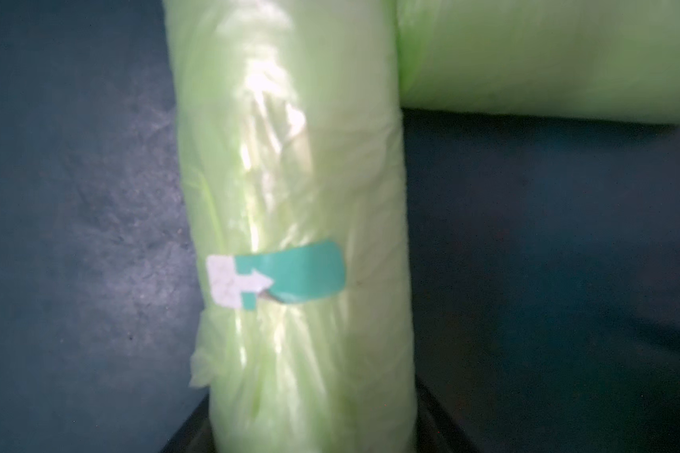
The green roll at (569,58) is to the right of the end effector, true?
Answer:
Yes.
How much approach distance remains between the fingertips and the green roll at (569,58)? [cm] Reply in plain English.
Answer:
1.6 centimeters in the pointing direction.
